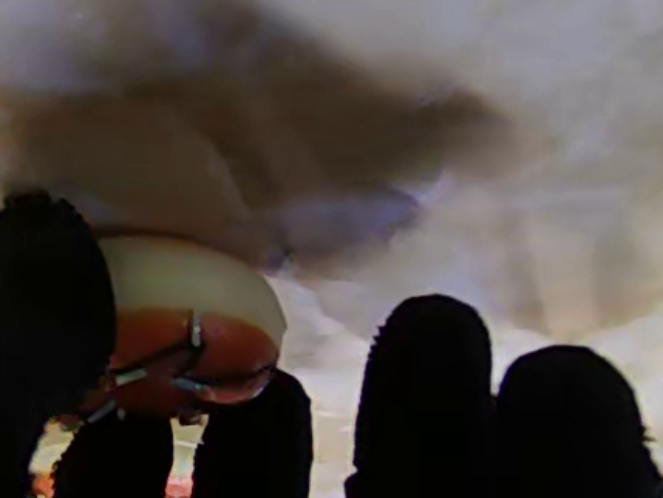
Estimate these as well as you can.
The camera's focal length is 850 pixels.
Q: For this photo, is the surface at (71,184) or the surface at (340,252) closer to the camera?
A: surface at (71,184)
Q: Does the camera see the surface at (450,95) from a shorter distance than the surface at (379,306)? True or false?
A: True
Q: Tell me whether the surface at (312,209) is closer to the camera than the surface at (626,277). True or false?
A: True
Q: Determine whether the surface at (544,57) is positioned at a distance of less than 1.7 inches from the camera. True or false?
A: False
